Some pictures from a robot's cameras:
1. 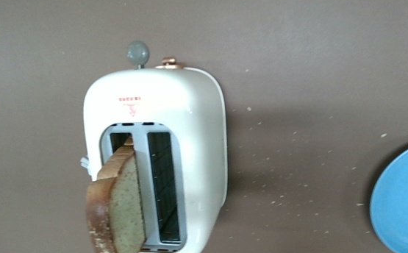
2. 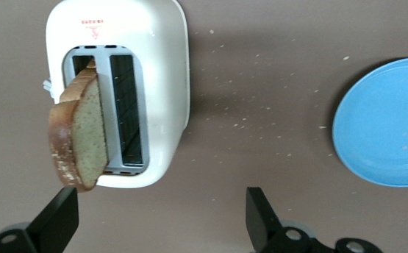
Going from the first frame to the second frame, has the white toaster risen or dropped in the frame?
risen
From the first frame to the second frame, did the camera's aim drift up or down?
down
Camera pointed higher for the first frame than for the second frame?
yes
